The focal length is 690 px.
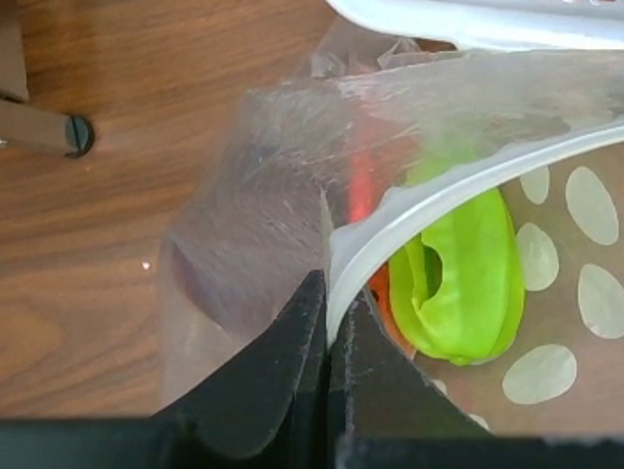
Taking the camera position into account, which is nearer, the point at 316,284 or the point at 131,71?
the point at 316,284

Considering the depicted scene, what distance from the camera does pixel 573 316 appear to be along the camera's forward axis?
33.0 cm

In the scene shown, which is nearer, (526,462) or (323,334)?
(526,462)

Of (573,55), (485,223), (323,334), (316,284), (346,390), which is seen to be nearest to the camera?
(346,390)

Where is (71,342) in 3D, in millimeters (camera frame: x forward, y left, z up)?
(386, 128, -57)

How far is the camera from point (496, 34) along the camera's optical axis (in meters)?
0.23

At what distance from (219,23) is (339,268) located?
0.27 m

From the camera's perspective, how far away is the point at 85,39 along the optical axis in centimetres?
37.7

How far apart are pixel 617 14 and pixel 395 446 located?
0.34m

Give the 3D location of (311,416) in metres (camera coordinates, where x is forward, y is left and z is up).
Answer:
(0.082, 0.000, -0.021)

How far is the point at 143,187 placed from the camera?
1.228 ft

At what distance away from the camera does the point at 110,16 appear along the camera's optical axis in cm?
37.3

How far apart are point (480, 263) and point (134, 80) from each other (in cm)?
21.3

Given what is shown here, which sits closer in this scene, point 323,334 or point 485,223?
point 323,334

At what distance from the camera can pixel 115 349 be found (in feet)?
1.25

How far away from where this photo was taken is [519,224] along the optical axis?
0.33 metres

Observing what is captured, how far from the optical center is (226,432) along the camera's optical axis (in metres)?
0.07

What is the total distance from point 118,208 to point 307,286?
26.3 cm

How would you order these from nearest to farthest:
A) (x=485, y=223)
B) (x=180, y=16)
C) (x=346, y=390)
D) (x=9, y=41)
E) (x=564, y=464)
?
(x=564, y=464) → (x=346, y=390) → (x=485, y=223) → (x=9, y=41) → (x=180, y=16)

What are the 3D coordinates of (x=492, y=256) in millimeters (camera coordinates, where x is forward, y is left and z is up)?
(272, -73, -9)

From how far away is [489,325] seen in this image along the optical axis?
27.6cm

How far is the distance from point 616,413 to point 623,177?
0.378ft

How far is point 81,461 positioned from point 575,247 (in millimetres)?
325
